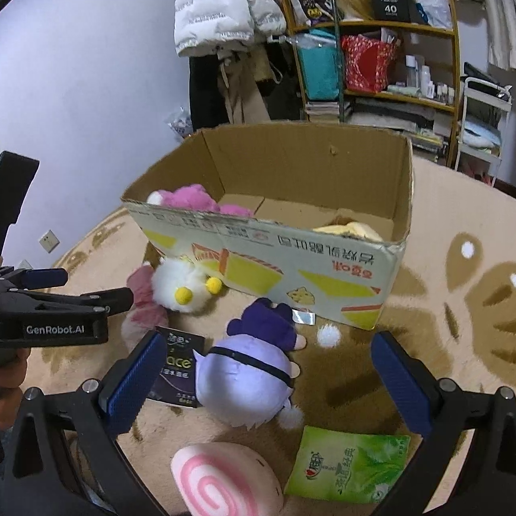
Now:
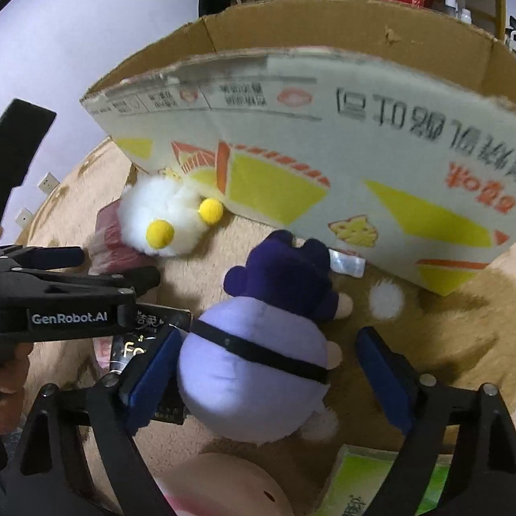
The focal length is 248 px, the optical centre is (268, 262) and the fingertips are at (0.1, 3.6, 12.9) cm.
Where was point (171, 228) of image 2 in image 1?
[191, 293]
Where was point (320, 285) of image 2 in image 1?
[284, 328]
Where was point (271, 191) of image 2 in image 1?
[252, 276]
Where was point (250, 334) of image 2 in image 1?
[243, 351]
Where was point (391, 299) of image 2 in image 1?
[332, 335]
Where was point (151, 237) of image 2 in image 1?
[179, 297]
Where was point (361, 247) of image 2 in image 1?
[308, 305]
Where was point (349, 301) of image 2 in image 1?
[303, 339]
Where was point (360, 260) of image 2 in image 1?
[311, 314]
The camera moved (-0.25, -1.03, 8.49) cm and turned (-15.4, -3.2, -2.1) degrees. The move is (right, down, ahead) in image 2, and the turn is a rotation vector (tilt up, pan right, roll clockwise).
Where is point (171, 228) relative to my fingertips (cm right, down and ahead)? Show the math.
Match in image 1: (191, 293)
Lens distortion: small
With the camera's turn undone = (191, 293) rotated by (15.4, 3.2, 2.1) degrees = (206, 223)
Parallax in x = 206 - 171 = 35 px
Pixels from centre = 206 - 268 = -62 px
Depth = (focal length * move right - pixels from centre * move ahead) / parallax = (248 * (-0.25) - (-62) * 8.49) / 35 = (-62 - (-526.38)) / 35 = 464.38 / 35 = 13.3 cm
Right of the camera ~ -5.6 cm
Down from the camera ~ -2.0 cm
From the fingertips = (right, down, depth) - fingertips = (-5.6, -2.0, 13.3) - (0.1, 3.6, 12.9) = (-5.7, -5.6, 0.4) cm
Would the fingertips close on that exact spot? no
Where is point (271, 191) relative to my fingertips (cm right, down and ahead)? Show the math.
Match in image 1: (252, 276)
Lens distortion: too large to triangulate
Depth by eye ~ 11.3 cm
Right of the camera = (x - centre x) * depth / focal length = (271 - 268) * 11.3 / 248 = 0.1 cm
Down from the camera = (y - centre y) * depth / focal length = (191 - 262) * 11.3 / 248 = -3.2 cm
From the fingertips = (right, down, depth) - fingertips = (0.1, -3.2, 11.3) - (0.1, 3.6, 12.9) = (0.0, -6.8, -1.6) cm
Would the fingertips close on that exact spot? no
